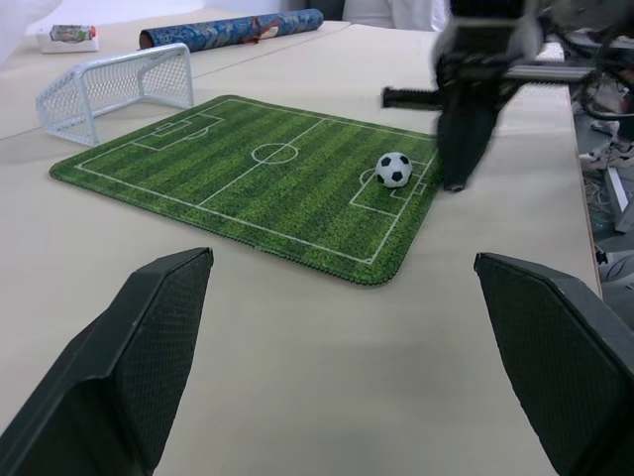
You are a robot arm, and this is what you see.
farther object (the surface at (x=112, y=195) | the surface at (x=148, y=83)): surface at (x=148, y=83)
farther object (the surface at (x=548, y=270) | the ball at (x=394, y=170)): ball at (x=394, y=170)
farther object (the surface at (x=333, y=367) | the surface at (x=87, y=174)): surface at (x=87, y=174)
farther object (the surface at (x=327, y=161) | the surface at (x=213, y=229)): surface at (x=327, y=161)
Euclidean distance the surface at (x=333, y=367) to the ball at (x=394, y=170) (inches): 6
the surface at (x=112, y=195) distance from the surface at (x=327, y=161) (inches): 6
